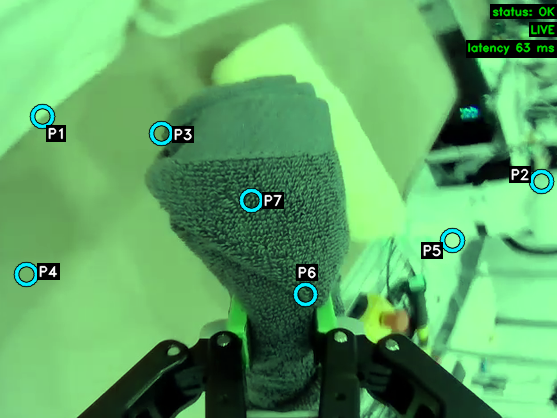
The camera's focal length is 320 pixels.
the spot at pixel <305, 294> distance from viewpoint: 110 millimeters
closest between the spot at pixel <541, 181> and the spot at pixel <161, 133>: the spot at pixel <161, 133>
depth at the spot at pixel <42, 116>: 187 millimeters
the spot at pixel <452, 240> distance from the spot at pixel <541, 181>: 249 millimeters
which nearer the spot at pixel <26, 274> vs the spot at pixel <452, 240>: the spot at pixel <26, 274>
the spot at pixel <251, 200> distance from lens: 100 millimeters
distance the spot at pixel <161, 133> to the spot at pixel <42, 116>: 100 millimeters
